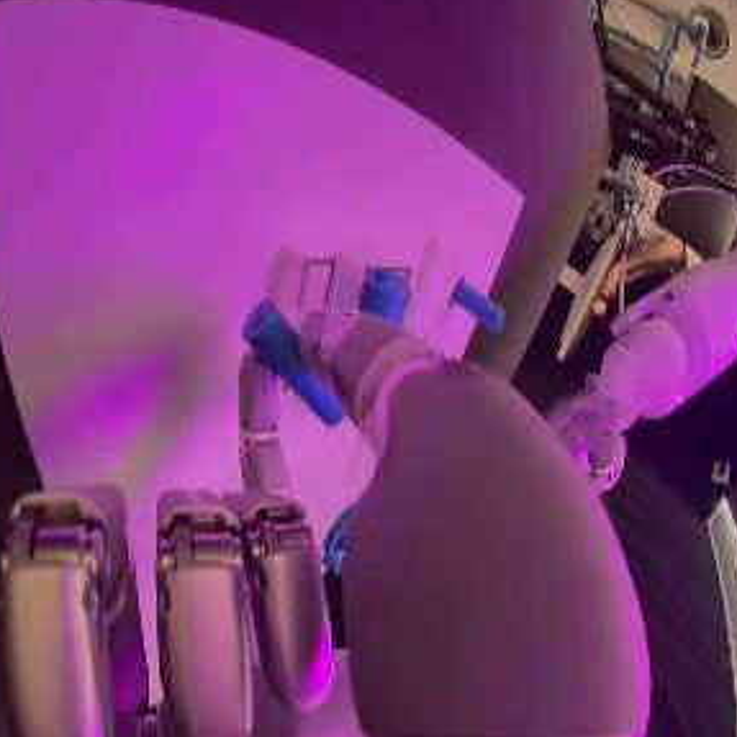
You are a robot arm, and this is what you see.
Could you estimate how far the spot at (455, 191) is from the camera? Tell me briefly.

About 231 mm from the camera.

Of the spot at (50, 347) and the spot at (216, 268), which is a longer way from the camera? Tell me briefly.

The spot at (216, 268) is further away.

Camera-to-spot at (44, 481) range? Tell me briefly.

Approximately 91 mm.

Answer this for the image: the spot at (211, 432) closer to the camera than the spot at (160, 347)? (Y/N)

N

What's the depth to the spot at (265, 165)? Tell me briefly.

123 mm.

